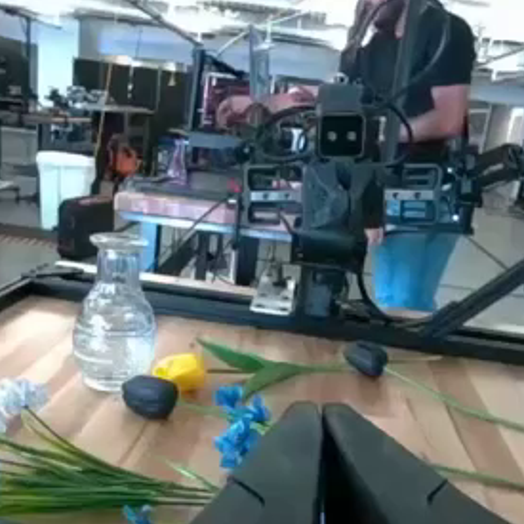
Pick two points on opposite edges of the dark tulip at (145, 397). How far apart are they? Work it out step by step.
True size ≈ 4.6 cm
Opposite edges: (122, 397), (178, 397)
Apparent size = 178 - 122 = 56 px
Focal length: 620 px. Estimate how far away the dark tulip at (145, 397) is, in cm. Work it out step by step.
Distance = focal length * true size / apparent size = 620 * 4.6 / 56 = 50.9 cm
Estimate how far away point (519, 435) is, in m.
0.568
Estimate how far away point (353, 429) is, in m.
0.092
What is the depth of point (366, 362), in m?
0.662
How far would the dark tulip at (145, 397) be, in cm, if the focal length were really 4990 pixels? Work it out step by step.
Distance = focal length * true size / apparent size = 4990 * 4.6 / 56 = 409.9 cm
